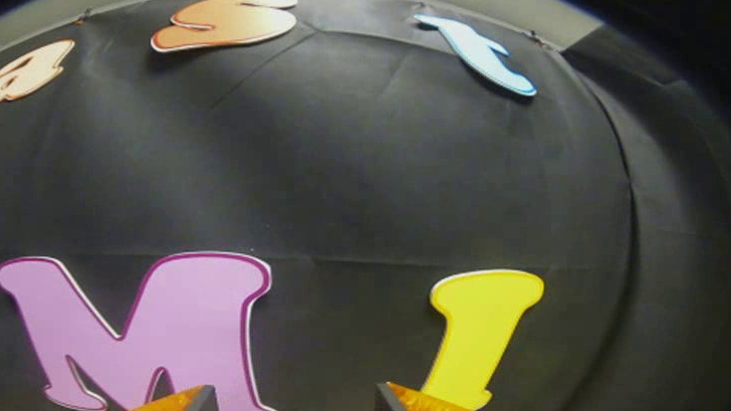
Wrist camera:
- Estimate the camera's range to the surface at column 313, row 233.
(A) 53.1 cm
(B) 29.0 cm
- B
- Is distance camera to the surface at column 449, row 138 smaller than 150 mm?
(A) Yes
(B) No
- B
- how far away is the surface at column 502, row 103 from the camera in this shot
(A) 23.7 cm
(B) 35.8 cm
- B
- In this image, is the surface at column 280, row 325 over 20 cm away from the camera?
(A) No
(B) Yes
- B
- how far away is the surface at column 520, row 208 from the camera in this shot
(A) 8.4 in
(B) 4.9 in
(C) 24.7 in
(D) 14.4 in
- D
